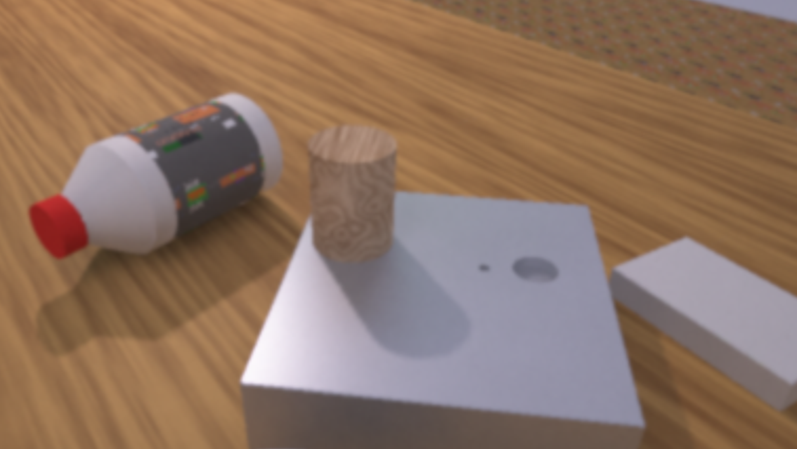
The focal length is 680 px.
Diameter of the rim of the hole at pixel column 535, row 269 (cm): 2.0
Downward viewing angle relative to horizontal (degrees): 32
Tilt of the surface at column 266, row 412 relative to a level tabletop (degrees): 90
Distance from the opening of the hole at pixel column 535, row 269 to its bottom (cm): 0.6
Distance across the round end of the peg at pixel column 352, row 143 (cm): 3.8
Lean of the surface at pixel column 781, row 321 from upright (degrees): 90
